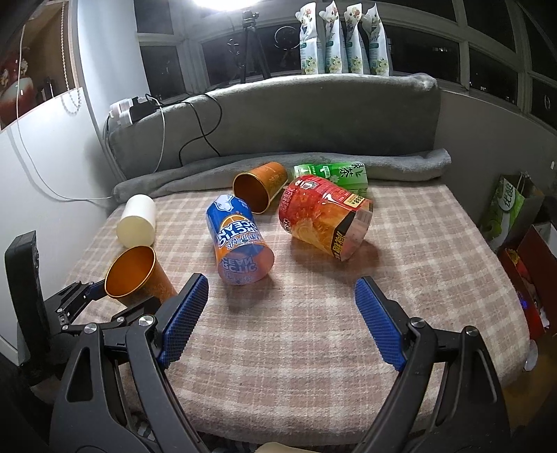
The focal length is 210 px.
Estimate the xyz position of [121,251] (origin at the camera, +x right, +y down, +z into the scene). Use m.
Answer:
(-0.306, 0.061, 0.329)

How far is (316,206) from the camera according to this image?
232mm

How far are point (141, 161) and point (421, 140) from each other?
0.685 meters

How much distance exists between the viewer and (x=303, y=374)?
158 mm

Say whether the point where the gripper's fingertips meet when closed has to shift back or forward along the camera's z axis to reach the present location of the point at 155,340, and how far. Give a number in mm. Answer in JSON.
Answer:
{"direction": "back", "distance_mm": 66}

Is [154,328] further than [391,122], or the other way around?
[391,122]

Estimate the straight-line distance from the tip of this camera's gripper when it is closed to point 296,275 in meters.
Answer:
0.127

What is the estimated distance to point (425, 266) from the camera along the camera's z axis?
8.65 inches

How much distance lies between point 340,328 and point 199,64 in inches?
51.47

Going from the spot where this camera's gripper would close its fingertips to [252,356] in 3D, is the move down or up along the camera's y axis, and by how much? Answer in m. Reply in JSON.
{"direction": "down", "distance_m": 0.097}

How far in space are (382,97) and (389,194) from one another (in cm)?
19.0

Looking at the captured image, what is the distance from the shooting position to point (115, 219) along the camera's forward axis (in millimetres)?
432

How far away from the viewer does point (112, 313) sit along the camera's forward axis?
0.222 metres

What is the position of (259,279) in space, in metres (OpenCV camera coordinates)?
(-0.025, 0.071, 0.252)

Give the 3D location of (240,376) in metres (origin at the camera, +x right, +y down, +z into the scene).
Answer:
(-0.038, 0.148, 0.163)

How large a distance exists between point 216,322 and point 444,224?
0.349 meters

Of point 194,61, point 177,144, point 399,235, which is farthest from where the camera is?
point 194,61

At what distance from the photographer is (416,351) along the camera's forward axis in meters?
0.054

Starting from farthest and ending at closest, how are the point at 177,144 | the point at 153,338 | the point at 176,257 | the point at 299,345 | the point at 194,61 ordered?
the point at 194,61, the point at 177,144, the point at 176,257, the point at 299,345, the point at 153,338

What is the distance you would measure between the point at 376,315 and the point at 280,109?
0.388 m

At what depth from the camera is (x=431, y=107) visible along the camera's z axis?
31.0 centimetres

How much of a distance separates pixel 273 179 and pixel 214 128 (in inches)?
7.54

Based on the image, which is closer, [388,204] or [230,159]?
[388,204]

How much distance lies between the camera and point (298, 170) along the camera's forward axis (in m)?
0.319

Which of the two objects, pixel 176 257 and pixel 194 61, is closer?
pixel 176 257

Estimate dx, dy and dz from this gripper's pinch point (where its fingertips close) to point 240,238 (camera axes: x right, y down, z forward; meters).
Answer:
(-0.042, -0.017, 0.092)

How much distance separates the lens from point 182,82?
911 mm
